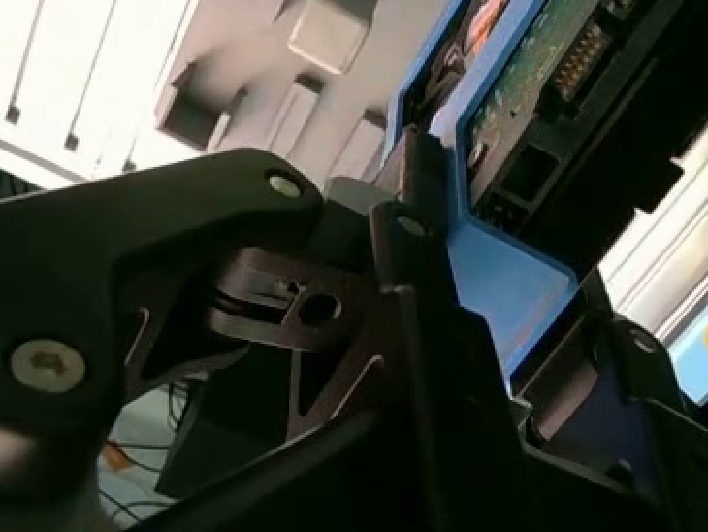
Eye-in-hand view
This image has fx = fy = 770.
Question: Say which is nearer to the lens: pixel (464, 358) or pixel (528, 327).
Answer: pixel (464, 358)

Question: Estimate the camera's range to pixel (363, 348). (in millimetres)
Answer: 102

Question: Need depth of pixel (520, 490) from the camera. (in millimetres)
Answer: 78

Question: Camera distance of pixel (615, 280)? (in millimetres)
Answer: 544

Question: How far into the scene is pixel (225, 98), counting from the camera? (in millimetres)
Answer: 495

Question: what depth is pixel (629, 235) at
(in millimetres)
Answer: 525

